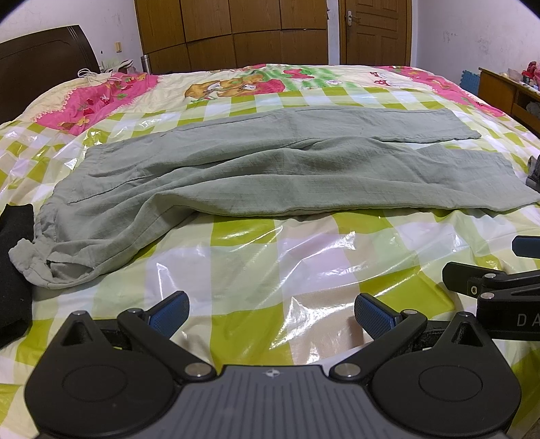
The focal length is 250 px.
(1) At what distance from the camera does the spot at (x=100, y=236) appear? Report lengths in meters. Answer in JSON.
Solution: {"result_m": 0.217}
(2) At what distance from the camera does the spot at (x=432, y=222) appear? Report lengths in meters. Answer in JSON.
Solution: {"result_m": 0.214}
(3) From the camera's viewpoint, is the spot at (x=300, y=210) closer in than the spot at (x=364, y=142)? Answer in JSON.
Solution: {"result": true}
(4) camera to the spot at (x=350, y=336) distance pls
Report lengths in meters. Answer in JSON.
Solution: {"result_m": 0.144}
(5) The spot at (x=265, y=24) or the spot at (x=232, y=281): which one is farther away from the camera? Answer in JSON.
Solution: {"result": "spot at (x=265, y=24)"}
